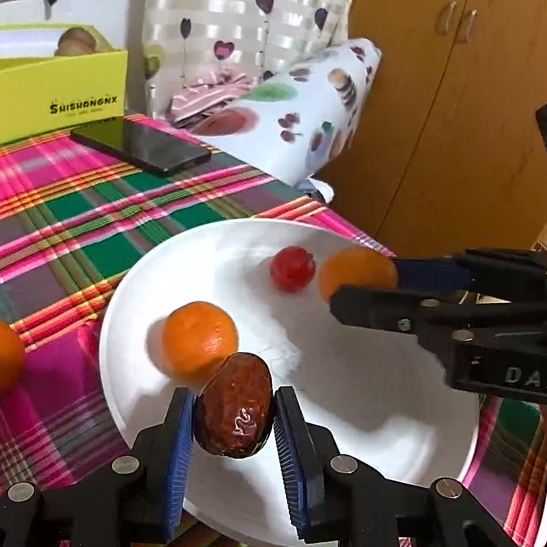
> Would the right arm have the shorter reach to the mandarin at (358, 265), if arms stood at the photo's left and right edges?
yes
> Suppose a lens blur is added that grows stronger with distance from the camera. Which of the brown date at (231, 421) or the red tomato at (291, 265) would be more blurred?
the red tomato
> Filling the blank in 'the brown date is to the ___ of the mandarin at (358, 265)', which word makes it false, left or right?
right
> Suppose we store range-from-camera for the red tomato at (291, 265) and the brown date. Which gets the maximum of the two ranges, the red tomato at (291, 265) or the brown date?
the red tomato
